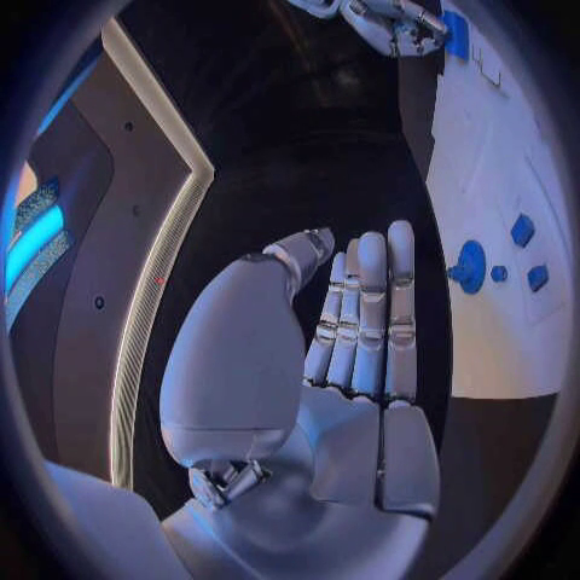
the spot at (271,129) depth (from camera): 101.2 cm
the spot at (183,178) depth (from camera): 130.7 cm
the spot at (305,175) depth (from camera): 88.4 cm
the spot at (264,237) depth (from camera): 87.8 cm
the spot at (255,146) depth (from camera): 116.8 cm
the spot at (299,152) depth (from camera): 96.9 cm
